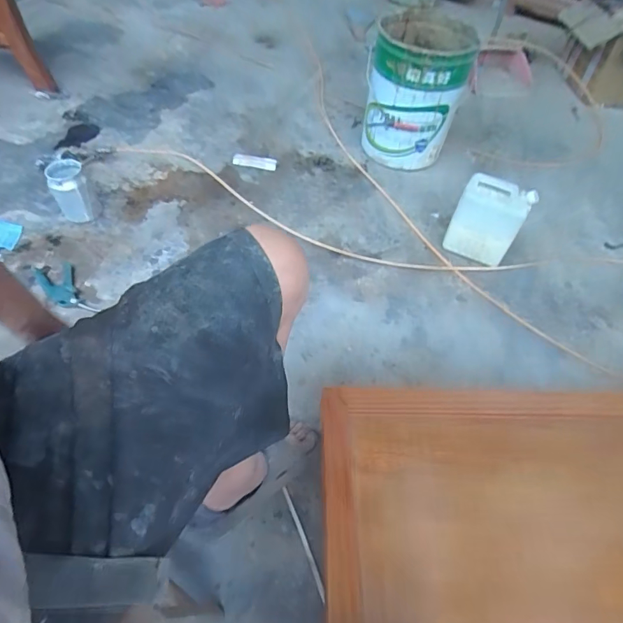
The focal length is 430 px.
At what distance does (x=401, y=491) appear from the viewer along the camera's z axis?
56.9 centimetres

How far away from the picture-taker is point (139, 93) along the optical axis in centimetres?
155.6

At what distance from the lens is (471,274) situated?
1089 mm

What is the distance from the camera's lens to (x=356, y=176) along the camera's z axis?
1.309 metres

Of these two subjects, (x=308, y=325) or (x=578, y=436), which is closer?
(x=578, y=436)

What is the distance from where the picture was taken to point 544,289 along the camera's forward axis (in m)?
1.077

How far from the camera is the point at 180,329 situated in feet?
1.305

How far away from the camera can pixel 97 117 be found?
141.9 centimetres

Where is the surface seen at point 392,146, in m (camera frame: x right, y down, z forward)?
(0.243, -0.492, 1.269)

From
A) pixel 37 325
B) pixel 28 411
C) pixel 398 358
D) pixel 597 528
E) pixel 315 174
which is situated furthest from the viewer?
pixel 315 174

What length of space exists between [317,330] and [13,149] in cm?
109.2

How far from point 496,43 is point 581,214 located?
78.9 centimetres

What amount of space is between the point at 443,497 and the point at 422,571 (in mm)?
94

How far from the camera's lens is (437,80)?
109.3cm

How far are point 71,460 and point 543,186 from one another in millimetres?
1429

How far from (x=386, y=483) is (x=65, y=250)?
0.971 meters

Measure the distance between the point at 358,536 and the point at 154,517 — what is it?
285 millimetres

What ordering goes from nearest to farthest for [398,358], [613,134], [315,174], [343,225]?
[398,358]
[343,225]
[315,174]
[613,134]

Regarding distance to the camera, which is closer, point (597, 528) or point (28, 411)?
point (28, 411)

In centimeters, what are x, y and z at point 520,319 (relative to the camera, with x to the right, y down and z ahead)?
(50.9, 1.9, 103.4)

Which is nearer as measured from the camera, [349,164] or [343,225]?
[343,225]

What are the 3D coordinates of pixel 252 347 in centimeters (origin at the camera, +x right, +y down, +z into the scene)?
(-5.8, 3.6, 42.3)

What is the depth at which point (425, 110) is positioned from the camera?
116.9 centimetres
